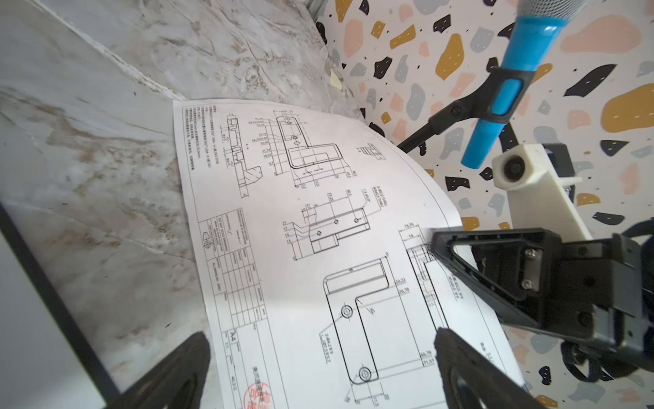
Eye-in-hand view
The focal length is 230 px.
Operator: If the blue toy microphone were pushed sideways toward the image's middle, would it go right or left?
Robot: left
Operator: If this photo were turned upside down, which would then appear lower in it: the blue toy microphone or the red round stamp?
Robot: the blue toy microphone
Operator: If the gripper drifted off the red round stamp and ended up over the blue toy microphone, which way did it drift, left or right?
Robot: right
